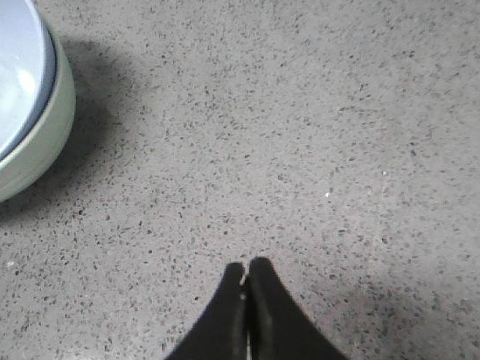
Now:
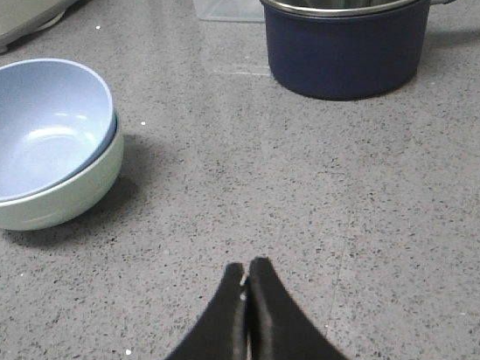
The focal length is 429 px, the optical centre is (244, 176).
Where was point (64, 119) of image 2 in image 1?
out of view
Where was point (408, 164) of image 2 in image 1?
[464, 95]
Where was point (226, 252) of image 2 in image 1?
[225, 233]
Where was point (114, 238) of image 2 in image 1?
[81, 211]
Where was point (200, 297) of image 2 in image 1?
[196, 298]
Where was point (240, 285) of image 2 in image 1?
on the gripper
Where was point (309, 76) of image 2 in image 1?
out of view
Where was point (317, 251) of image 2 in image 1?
[340, 233]
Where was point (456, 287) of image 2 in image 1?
out of view
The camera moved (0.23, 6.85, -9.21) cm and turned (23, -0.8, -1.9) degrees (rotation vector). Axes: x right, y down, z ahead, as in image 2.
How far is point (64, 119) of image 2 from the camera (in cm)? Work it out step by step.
In image 1: out of view, so can't triangulate
Depth by eye ≈ 37.1 cm
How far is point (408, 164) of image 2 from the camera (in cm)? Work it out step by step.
In image 1: (464, 95)
Lens distortion: small
Without the rotation = (464, 95) rotated by (-23, 0.8, 1.9) degrees = (473, 277)
Disparity in y = 277 − 164 = 113 px
Pixels from centre = 277 − 176 = 101 px
Depth = (focal length × move down − pixels from centre × move ahead) ÷ disparity = (429 × 6.85 − 101 × (-9.21)) ÷ 113 = (2938.65 − (-930.21)) ÷ 113 = 3868.86 ÷ 113 = 34.2 cm
